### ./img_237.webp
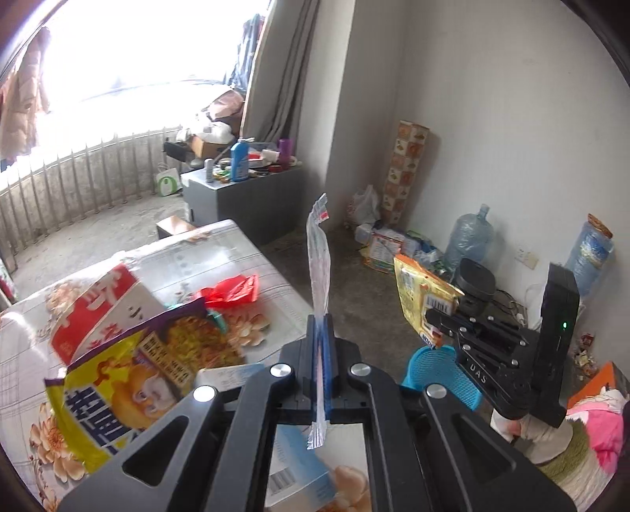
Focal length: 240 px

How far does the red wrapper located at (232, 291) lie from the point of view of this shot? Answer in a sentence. Along the camera's viewing axis, the red wrapper located at (232, 291) is 13.3 inches out.
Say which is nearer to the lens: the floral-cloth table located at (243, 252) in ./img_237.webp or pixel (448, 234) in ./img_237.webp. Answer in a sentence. Of the floral-cloth table located at (243, 252) in ./img_237.webp and pixel (448, 234) in ./img_237.webp, the camera is closer to the floral-cloth table located at (243, 252) in ./img_237.webp.
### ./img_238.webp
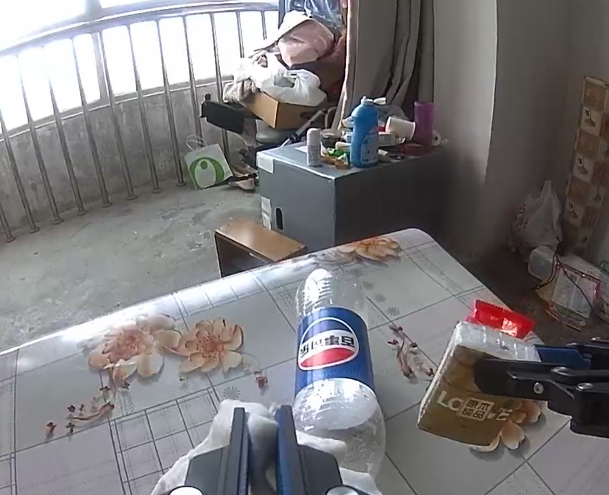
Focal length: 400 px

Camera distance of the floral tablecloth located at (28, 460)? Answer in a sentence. The z-distance from the camera to the floral tablecloth located at (28, 460) is 9.4 inches.
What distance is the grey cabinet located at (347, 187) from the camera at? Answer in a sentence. Measured from the camera, the grey cabinet located at (347, 187) is 41.1 inches away.
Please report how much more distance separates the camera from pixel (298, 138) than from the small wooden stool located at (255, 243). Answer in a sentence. Measured from the camera, pixel (298, 138) sits behind the small wooden stool located at (255, 243) by 15.2 inches.
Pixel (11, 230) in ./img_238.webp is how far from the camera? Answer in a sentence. The photo places pixel (11, 230) in ./img_238.webp at a depth of 68.4 inches.
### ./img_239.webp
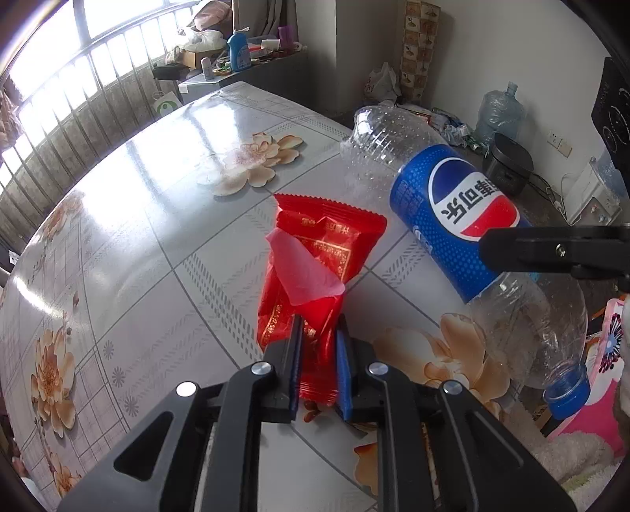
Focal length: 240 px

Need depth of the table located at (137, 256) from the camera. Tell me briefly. The depth of the table located at (137, 256) is 6.5 inches.
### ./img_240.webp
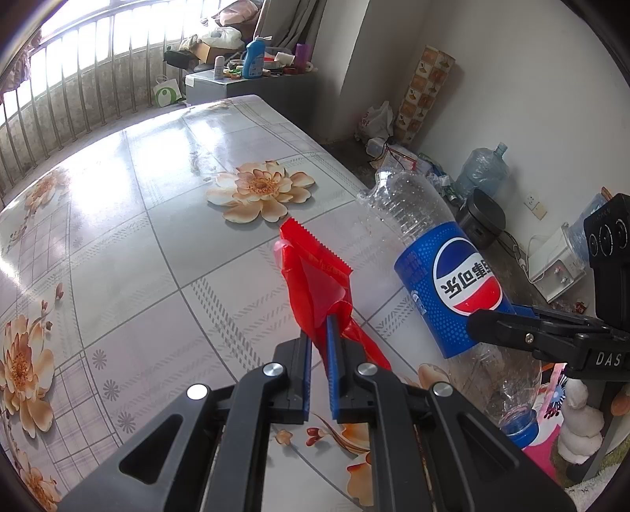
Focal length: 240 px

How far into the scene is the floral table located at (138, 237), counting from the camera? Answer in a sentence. As far as I can tell, the floral table located at (138, 237) is 6.7 inches from the camera.
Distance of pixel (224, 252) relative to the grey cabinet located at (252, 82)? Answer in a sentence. Between the grey cabinet located at (252, 82) and pixel (224, 252), the distance is 36.1 inches.
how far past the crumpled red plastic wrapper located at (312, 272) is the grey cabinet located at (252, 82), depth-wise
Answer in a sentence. From the camera, the grey cabinet located at (252, 82) is more distant than the crumpled red plastic wrapper located at (312, 272) by 23.6 inches.
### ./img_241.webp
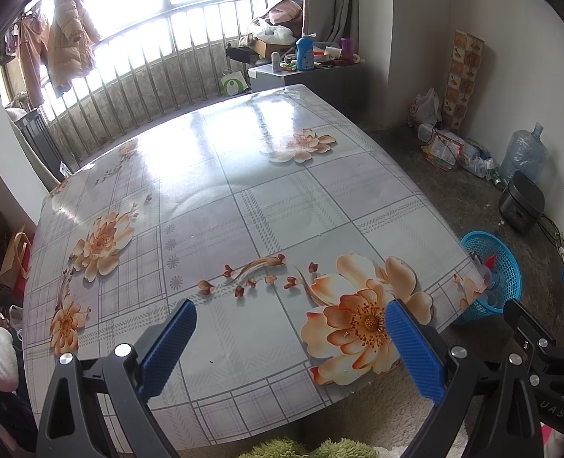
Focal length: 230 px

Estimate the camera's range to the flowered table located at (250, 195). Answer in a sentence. The camera sees the flowered table located at (250, 195) at a depth of 10.6 inches.
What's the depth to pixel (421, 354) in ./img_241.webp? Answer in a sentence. In camera coordinates, pixel (421, 354) in ./img_241.webp has a depth of 2.7 inches.
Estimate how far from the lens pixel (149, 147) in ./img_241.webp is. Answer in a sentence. Looking through the camera, pixel (149, 147) in ./img_241.webp is about 15.6 inches away.
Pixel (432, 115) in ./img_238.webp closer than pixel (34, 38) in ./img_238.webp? Yes
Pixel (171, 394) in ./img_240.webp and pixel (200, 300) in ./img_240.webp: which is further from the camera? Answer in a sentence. Between pixel (171, 394) in ./img_240.webp and pixel (200, 300) in ./img_240.webp, the object deeper in the scene is pixel (200, 300) in ./img_240.webp.
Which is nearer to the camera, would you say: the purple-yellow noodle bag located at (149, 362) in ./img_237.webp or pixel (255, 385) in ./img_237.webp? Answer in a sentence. Between the purple-yellow noodle bag located at (149, 362) in ./img_237.webp and pixel (255, 385) in ./img_237.webp, the one that comes first in depth is pixel (255, 385) in ./img_237.webp.
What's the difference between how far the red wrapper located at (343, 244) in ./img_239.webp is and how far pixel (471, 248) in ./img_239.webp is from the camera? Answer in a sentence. Relative to the camera, the red wrapper located at (343, 244) in ./img_239.webp is deeper than pixel (471, 248) in ./img_239.webp by 1.2 inches.
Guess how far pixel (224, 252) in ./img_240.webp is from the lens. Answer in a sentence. The range from the camera to pixel (224, 252) in ./img_240.webp is 7.2 inches.
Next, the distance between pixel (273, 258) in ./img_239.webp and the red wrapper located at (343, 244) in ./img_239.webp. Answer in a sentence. In the real scene, pixel (273, 258) in ./img_239.webp and the red wrapper located at (343, 244) in ./img_239.webp are separated by 1.5 inches, point to point.
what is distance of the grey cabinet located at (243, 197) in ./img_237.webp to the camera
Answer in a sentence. Seen from the camera, the grey cabinet located at (243, 197) in ./img_237.webp lies at a depth of 40.6 inches.
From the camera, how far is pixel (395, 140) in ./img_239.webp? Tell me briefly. Pixel (395, 140) in ./img_239.webp sits 4.9 inches from the camera.
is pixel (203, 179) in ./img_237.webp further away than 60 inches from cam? No
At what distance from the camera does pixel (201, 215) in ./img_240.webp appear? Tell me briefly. Measured from the camera, pixel (201, 215) in ./img_240.webp is 7.8 inches away.
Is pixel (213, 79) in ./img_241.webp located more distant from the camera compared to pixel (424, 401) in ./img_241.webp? Yes
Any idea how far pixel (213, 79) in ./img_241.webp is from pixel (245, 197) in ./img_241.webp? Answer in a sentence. The direct distance between pixel (213, 79) in ./img_241.webp and pixel (245, 197) in ./img_241.webp works out to 87.8 inches.
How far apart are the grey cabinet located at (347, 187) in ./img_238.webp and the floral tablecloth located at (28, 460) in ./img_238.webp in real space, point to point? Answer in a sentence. A straight line from the grey cabinet located at (347, 187) in ./img_238.webp to the floral tablecloth located at (28, 460) in ./img_238.webp would be 36.8 inches long.
